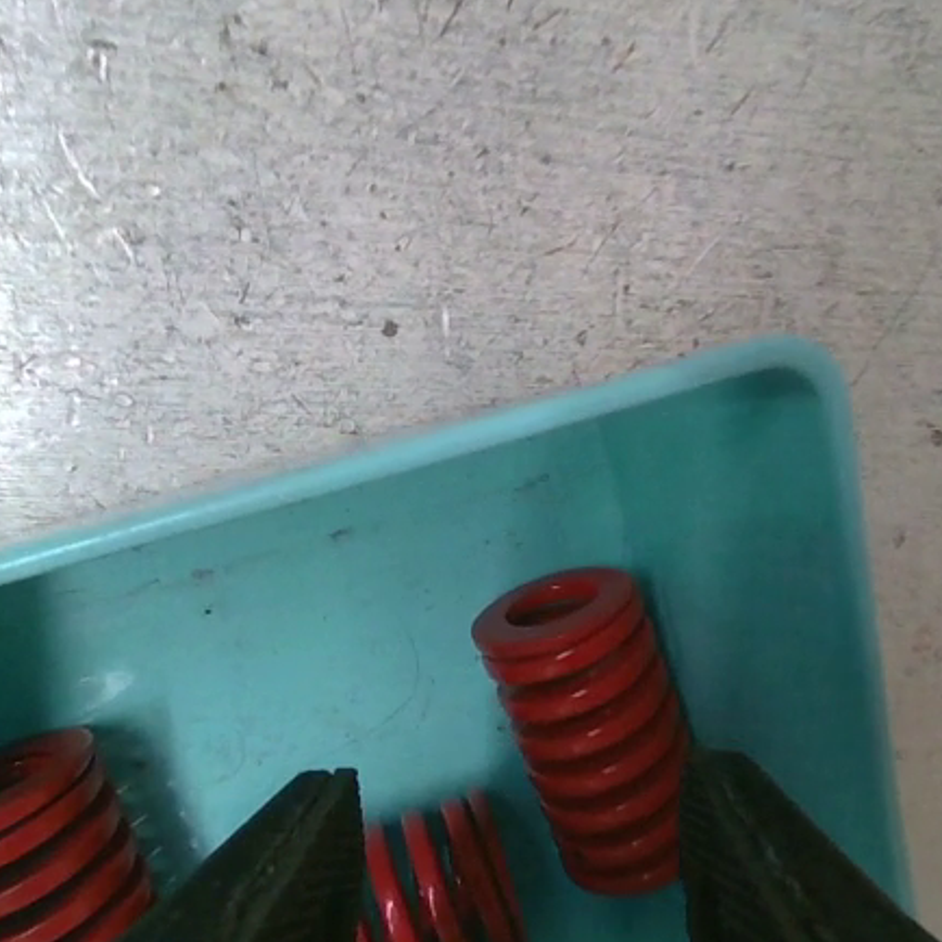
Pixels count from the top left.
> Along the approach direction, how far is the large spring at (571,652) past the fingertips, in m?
0.037 meters
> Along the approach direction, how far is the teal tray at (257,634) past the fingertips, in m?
0.053 meters
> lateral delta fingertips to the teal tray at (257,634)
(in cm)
Left: 4.5 centimeters
